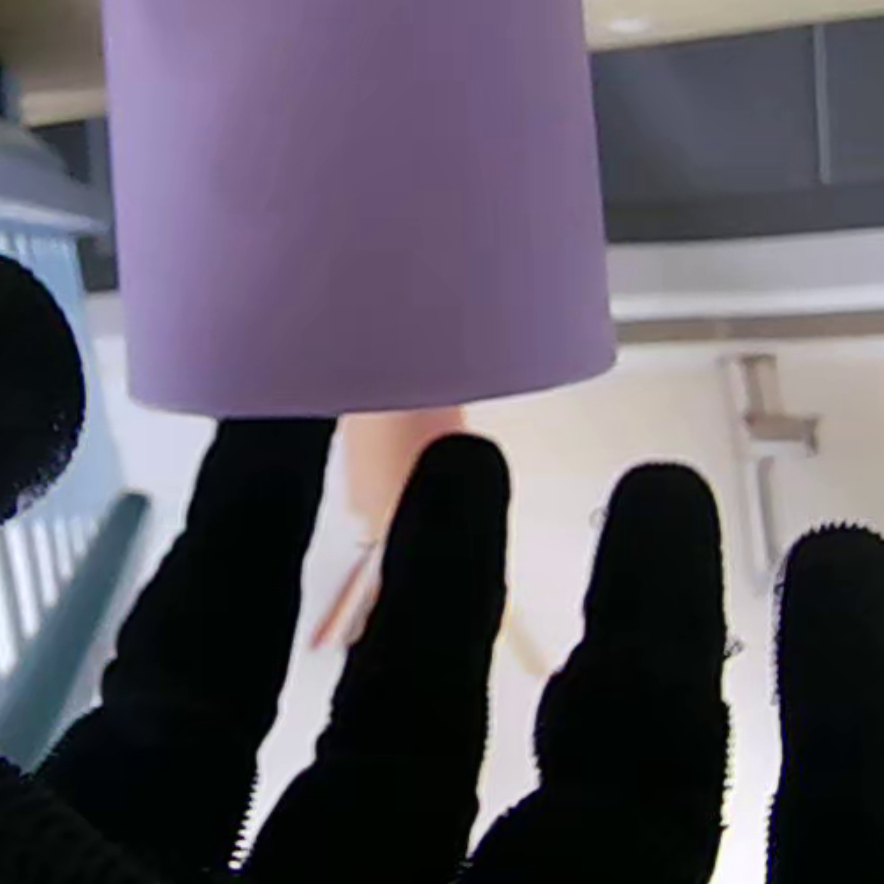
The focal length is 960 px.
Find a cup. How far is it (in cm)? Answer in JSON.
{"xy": [347, 39], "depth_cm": 10.8}
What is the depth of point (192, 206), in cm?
11.5
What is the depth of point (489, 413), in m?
0.477
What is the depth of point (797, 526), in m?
0.433
